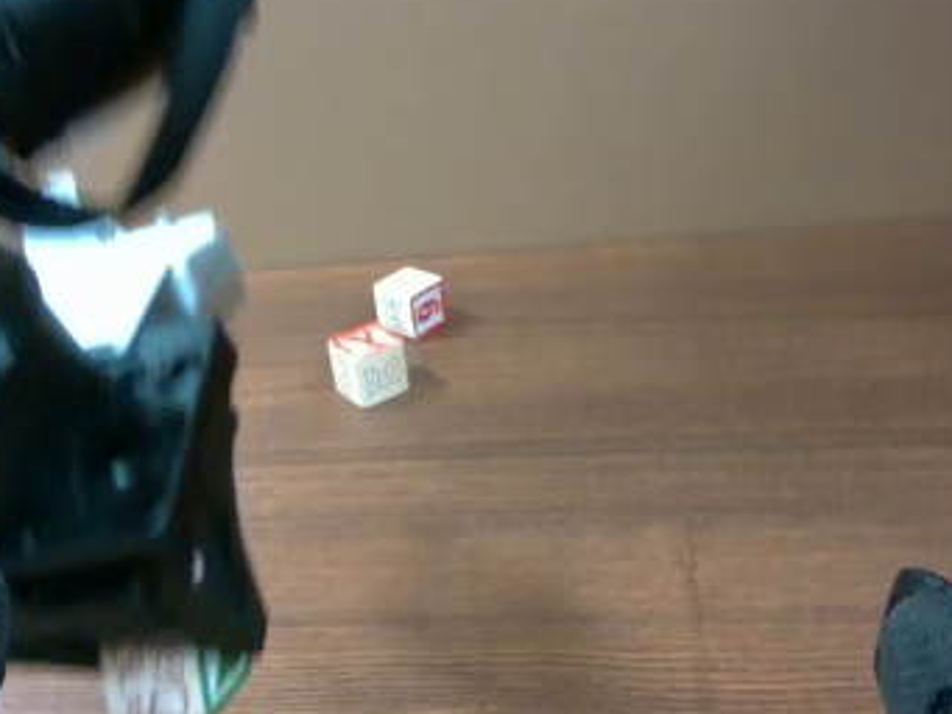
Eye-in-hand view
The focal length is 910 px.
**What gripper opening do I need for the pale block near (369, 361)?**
roughly 3.8cm

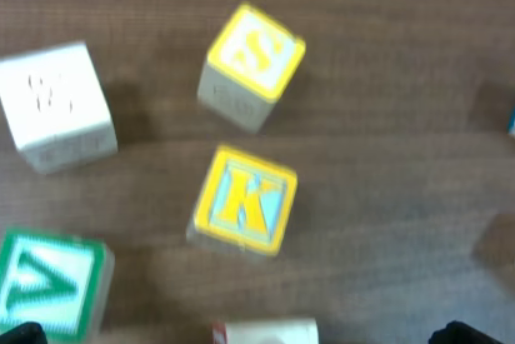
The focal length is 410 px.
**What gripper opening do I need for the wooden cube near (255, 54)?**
roughly 3.0cm

